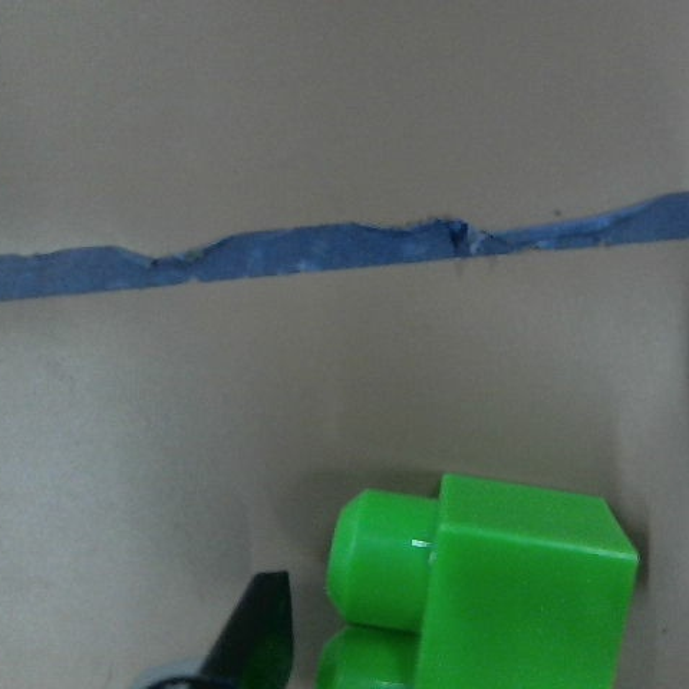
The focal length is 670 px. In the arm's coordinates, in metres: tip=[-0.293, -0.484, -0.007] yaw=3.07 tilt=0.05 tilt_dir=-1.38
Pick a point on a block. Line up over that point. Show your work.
Block: pixel (481, 589)
Going straight down, the gripper lands at: (489, 584)
Error right in the picture ≈ -0.003 m
Error up in the picture ≈ 0.015 m
Picture right, in the arm's axes = (cos(yaw), sin(yaw)) = (cos(3.07), sin(3.07)) = (-0.997, 0.072)
Picture up, in the arm's axes = (-sin(yaw), cos(yaw)) = (-0.072, -0.997)
Move = error right × picture right + error up × picture up = -0.003 × (-0.997, 0.072) + 0.015 × (-0.072, -0.997) = (0.002, -0.015) m
New position = tip + move = (-0.293, -0.484) + (0.002, -0.015) = (-0.291, -0.499) m
Length of the move = √(0.002² + (-0.015)²) = 0.015 m
Already lined up (within 0.02 m)? 0.015 < 0.02, so yes
